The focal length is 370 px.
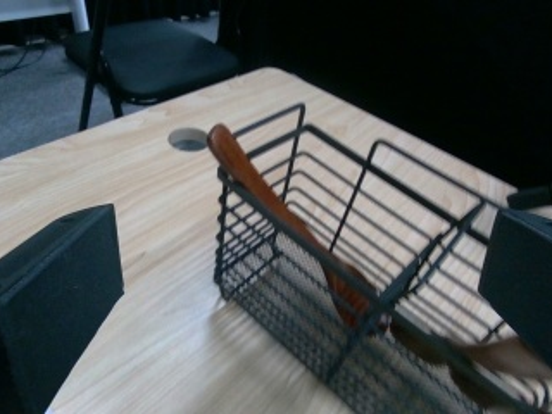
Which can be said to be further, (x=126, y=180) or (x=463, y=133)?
(x=463, y=133)

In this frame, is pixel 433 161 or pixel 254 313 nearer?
pixel 254 313

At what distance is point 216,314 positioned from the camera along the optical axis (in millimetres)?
281

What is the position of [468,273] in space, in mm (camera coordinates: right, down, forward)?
(183, 63, 361)

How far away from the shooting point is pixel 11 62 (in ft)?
5.358

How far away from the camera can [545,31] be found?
991mm

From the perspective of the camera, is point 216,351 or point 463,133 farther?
point 463,133

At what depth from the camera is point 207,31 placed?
7.104 ft

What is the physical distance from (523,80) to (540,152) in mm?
216

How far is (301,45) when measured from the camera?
1479 millimetres

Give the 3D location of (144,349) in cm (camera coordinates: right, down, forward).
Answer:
(-9.1, 9.8, 25.3)

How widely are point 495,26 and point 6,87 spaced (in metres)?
1.784

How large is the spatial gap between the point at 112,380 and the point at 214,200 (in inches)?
7.27

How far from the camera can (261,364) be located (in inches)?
10.25

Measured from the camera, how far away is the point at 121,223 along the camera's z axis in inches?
13.00

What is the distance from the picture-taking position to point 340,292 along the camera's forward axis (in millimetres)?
239

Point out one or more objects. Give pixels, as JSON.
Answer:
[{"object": "black wire basket", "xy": [349, 259]}]

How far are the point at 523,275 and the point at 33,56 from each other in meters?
2.153
